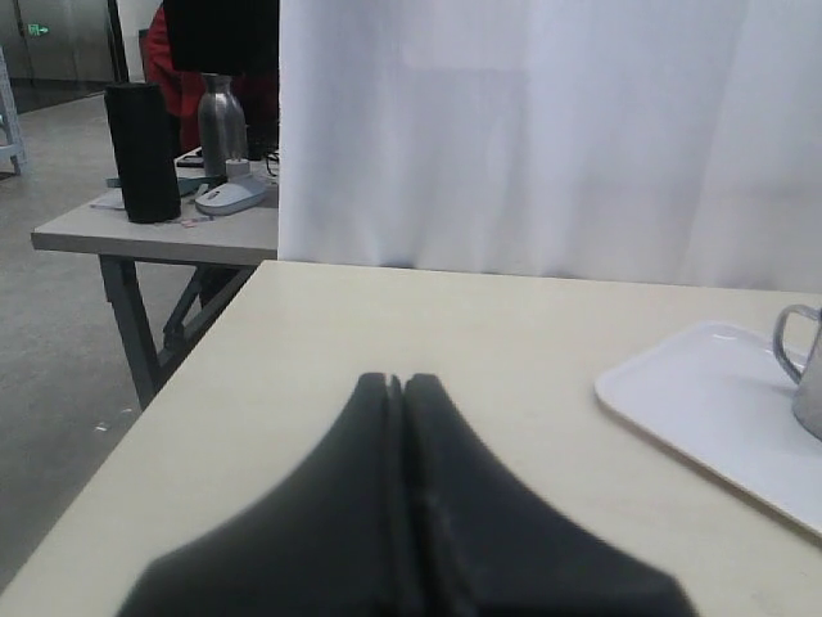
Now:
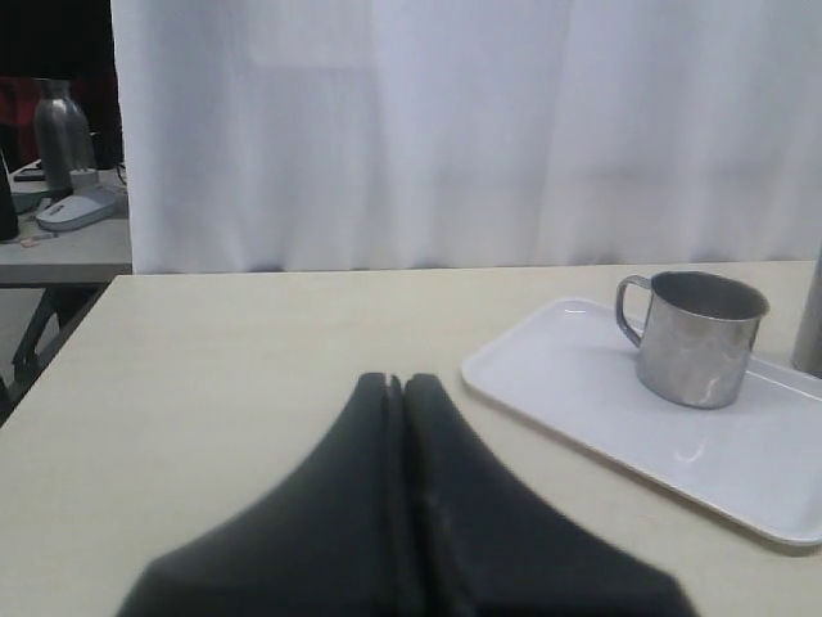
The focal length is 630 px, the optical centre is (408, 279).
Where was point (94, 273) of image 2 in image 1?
[242, 256]
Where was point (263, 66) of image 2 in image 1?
[416, 67]
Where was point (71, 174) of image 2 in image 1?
[226, 163]
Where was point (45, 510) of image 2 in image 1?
[194, 472]
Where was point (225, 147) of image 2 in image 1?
[372, 144]
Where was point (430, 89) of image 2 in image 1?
[582, 93]
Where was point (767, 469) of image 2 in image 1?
out of view
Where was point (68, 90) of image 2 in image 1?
[229, 85]
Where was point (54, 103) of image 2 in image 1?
[217, 97]
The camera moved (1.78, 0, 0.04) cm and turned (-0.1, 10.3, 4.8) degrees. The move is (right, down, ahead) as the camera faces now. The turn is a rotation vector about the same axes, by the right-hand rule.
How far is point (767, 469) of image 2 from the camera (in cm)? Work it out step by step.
Match in image 1: out of view, so can't triangulate
Depth: about 43.0 cm
